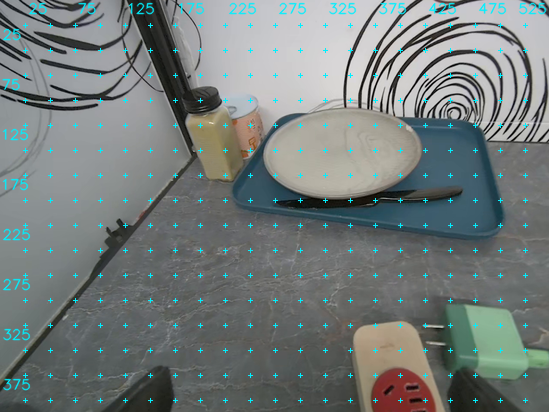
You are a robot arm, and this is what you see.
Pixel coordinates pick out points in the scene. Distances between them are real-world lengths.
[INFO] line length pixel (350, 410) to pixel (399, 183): 23 cm
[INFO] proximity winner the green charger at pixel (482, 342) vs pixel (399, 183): the green charger at pixel (482, 342)
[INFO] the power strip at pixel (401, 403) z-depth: 16 cm
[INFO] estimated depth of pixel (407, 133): 37 cm
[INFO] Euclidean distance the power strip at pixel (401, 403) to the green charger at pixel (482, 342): 7 cm
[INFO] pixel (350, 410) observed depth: 19 cm
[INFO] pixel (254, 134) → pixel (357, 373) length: 32 cm
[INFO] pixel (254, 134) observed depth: 43 cm
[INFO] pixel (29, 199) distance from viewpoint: 34 cm
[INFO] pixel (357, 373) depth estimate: 18 cm
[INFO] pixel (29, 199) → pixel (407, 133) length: 44 cm
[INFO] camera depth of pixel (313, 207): 33 cm
